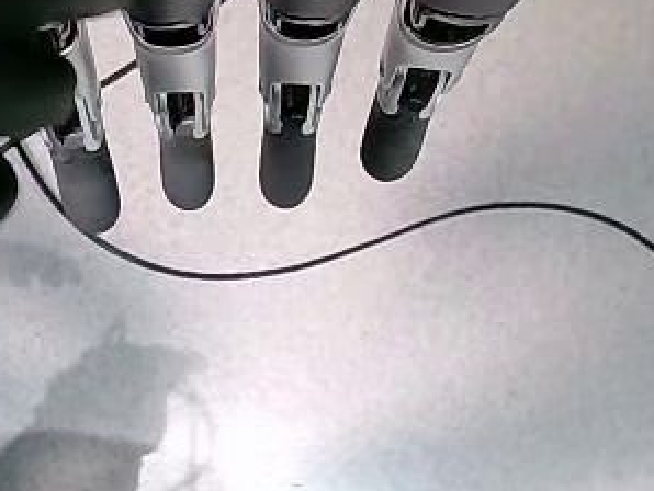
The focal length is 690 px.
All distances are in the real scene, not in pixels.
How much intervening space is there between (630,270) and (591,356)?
0.260ft

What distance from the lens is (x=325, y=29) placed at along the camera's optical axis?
14.2cm

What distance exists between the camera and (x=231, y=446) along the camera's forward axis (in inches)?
18.68

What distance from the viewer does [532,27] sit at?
0.642 m

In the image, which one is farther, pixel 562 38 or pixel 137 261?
pixel 562 38

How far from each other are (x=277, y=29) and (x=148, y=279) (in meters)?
0.385

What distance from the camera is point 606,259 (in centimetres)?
58.9

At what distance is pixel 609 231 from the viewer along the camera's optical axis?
0.597 m

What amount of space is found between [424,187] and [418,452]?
0.207m

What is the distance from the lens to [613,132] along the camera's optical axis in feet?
2.059

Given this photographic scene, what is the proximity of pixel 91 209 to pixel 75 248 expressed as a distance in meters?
0.343

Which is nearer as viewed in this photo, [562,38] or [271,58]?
[271,58]

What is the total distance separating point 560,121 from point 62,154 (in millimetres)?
528

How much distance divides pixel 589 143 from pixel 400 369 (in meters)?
0.249

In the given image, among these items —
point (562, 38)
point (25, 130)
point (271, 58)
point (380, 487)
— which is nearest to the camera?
point (25, 130)

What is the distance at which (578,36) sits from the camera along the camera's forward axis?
2.130ft

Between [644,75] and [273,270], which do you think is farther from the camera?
[644,75]

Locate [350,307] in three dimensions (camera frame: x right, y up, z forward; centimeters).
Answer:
(1.7, -4.7, 52.7)

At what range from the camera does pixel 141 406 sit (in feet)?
1.539

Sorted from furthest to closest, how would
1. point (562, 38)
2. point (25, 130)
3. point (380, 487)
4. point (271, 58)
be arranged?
1. point (562, 38)
2. point (380, 487)
3. point (271, 58)
4. point (25, 130)

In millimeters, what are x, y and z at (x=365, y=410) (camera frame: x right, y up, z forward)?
(29, -121, 505)

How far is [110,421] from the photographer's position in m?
0.460

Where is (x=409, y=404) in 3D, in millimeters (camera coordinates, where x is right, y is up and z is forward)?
(61, -118, 514)
